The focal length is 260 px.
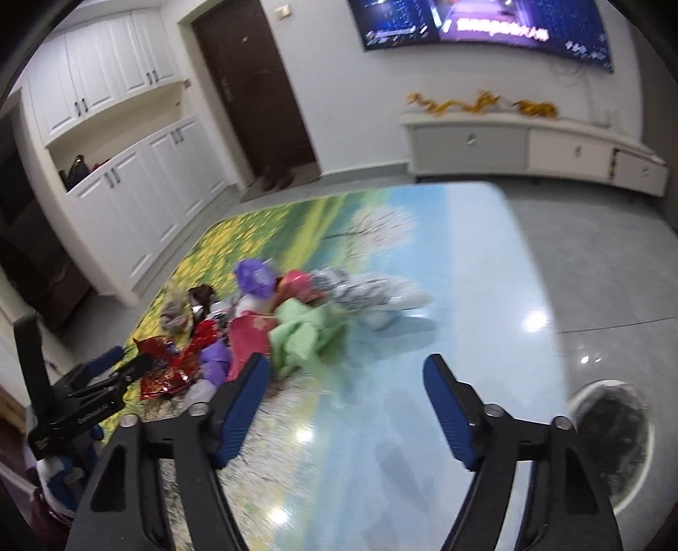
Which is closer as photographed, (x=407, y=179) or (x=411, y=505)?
(x=411, y=505)

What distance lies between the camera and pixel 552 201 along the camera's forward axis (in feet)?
3.265

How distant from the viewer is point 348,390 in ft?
0.639

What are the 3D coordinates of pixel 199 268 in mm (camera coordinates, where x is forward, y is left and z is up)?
(413, 258, 34)

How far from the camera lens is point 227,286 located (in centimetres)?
34.4

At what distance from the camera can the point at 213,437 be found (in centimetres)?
6.2

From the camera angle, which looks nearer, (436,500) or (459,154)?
(436,500)

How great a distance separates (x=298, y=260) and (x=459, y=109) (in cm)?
130.9

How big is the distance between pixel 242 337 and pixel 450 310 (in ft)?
0.587

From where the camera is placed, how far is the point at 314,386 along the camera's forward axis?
20.5cm

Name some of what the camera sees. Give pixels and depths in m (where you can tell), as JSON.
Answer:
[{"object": "bare table", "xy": [484, 304], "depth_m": 0.213}, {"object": "green pack", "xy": [305, 334], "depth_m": 0.202}, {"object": "white bin", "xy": [610, 436]}]

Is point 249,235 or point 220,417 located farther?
point 249,235

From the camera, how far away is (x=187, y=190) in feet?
5.937

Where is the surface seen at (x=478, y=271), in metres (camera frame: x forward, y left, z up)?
(0.240, -0.135, 0.017)

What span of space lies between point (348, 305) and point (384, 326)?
44 mm

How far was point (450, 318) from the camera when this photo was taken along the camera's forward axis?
21.4 centimetres

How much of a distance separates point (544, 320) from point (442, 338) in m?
0.099

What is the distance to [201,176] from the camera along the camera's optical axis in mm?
1933
